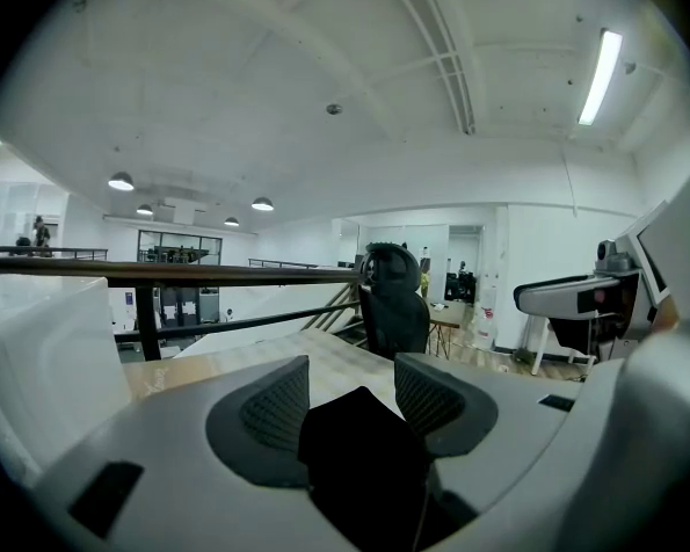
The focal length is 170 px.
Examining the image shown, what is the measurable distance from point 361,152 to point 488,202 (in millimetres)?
2655

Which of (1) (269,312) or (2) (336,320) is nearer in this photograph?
(1) (269,312)

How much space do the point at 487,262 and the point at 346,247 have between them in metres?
3.486

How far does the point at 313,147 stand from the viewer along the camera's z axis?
9.828 feet

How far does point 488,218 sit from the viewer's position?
3009 millimetres

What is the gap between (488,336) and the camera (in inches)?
81.25

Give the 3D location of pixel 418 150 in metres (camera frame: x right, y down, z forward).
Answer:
(1.280, -2.237, 2.547)

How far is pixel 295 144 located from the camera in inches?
113.22

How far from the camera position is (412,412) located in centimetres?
7.5

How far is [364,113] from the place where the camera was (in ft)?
7.145

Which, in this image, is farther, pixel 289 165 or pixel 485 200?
pixel 289 165

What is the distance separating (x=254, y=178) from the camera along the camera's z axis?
382.4cm

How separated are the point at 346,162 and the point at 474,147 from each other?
2.545 m

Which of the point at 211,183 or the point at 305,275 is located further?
the point at 211,183

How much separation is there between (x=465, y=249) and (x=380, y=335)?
456.4 centimetres

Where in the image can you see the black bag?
[362,469]

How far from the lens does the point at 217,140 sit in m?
2.406

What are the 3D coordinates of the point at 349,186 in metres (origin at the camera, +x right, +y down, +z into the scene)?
(0.088, -1.895, 3.434)
